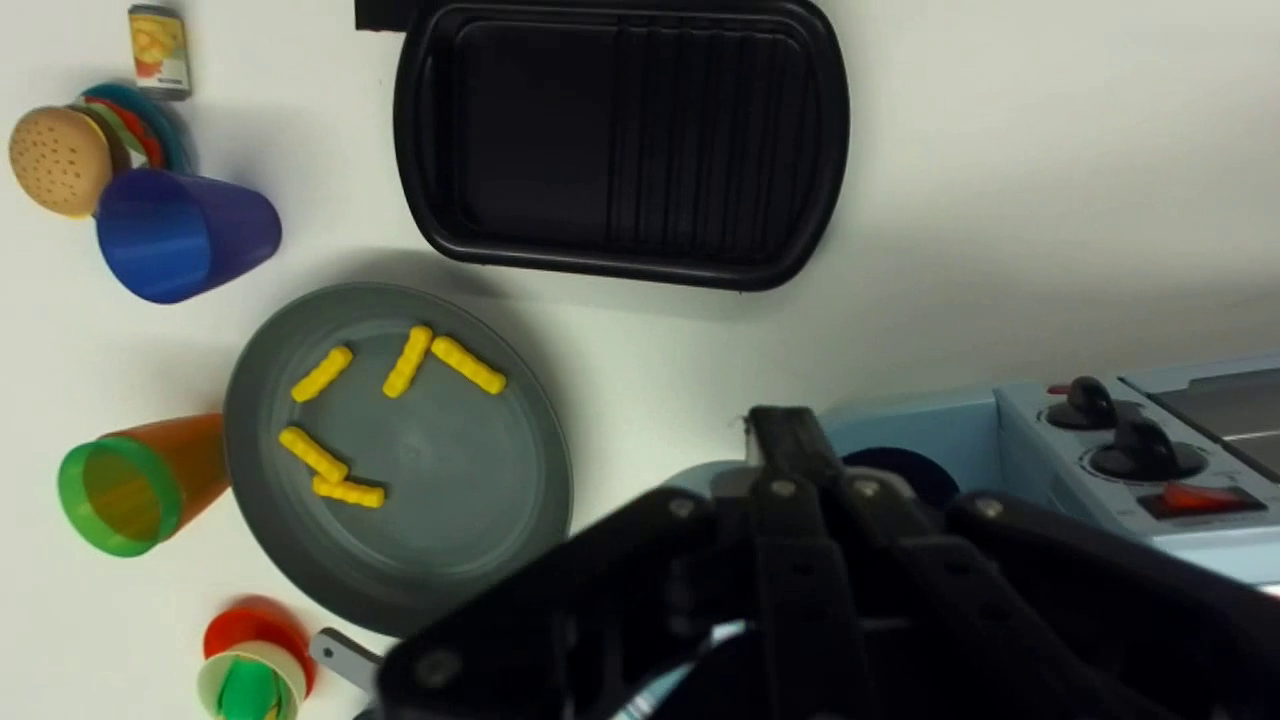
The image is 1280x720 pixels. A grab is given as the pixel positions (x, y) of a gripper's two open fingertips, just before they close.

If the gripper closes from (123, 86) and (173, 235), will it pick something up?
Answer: No

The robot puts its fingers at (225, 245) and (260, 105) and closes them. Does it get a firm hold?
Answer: No

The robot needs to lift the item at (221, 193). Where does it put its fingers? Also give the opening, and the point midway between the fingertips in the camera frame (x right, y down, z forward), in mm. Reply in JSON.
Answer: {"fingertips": [[175, 159], [211, 303]], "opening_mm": 90, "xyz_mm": [-282, -81, 461]}

